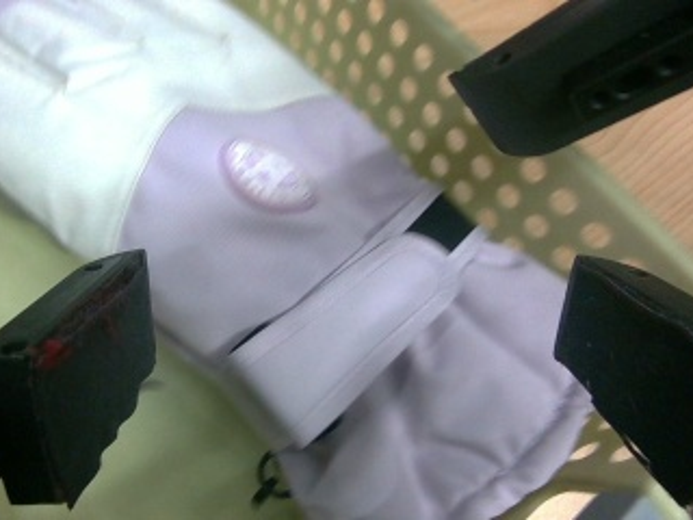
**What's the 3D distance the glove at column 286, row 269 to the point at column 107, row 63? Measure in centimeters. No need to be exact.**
approx. 9 centimeters

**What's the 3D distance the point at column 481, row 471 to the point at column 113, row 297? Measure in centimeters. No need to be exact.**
approx. 10 centimeters

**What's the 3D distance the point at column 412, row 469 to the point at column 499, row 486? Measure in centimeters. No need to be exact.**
approx. 2 centimeters

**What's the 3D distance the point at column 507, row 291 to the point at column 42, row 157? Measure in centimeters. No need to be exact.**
approx. 14 centimeters

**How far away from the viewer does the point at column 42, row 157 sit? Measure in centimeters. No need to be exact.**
approx. 13 centimeters

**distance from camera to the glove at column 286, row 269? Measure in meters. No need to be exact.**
approx. 0.13 meters

